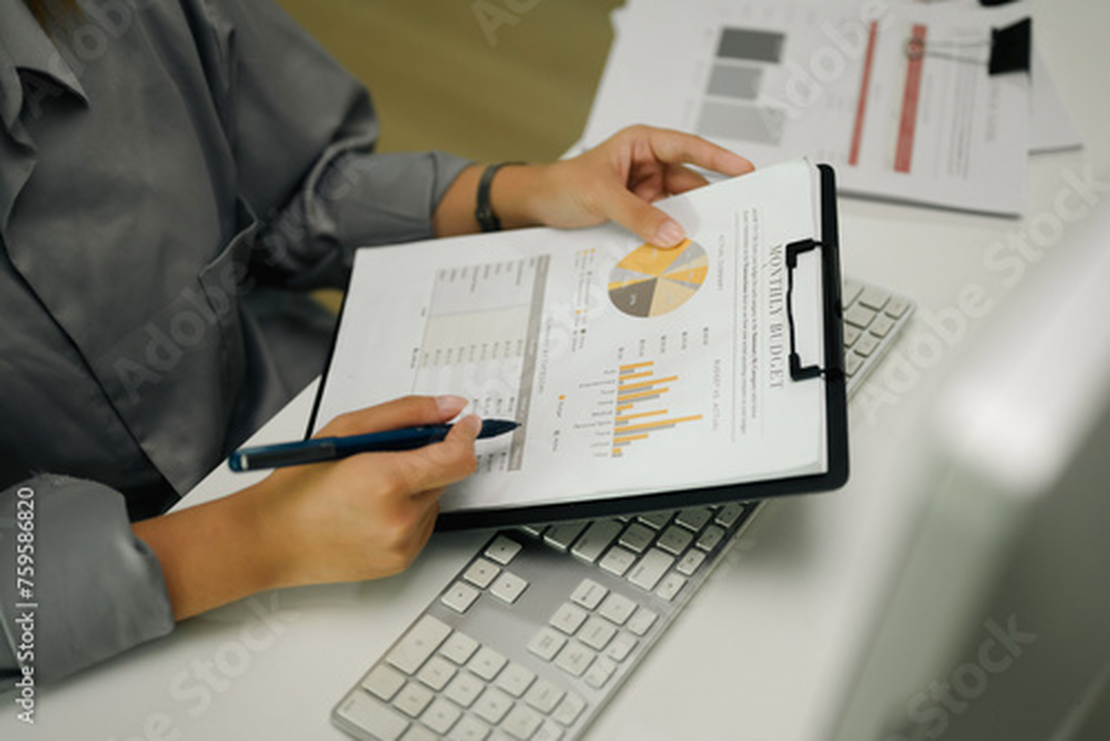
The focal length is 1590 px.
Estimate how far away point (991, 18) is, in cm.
119.9
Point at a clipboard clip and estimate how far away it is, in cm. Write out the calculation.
Location: (791, 309)
Endpoints: (795, 242), (800, 380)
Size in the image = √((800 − 795)² + (380 − 242)²) = 138 px
Real size ≈ 7.5 cm
Distance = focal length × real size / size in the image = 1590 × 7.5 / 138 = 86.4 cm
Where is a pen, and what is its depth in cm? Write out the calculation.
Location: (351, 444)
Endpoints: (227, 462), (518, 424)
Size in the image = √((518 − 227)² + (462 − 424)²) = 293 px
Real size ≈ 15.7 cm
Distance = focal length × real size / size in the image = 1590 × 15.7 / 293 = 85.2 cm
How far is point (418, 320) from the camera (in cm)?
99.8
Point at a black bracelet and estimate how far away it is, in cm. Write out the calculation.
Location: (485, 202)
Endpoints: (485, 229), (491, 165)
Size in the image = √((491 − 485)² + (229 − 165)²) = 64 px
Real size ≈ 4.6 cm
Distance = focal length × real size / size in the image = 1590 × 4.6 / 64 = 114.3 cm
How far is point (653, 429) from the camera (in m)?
0.882
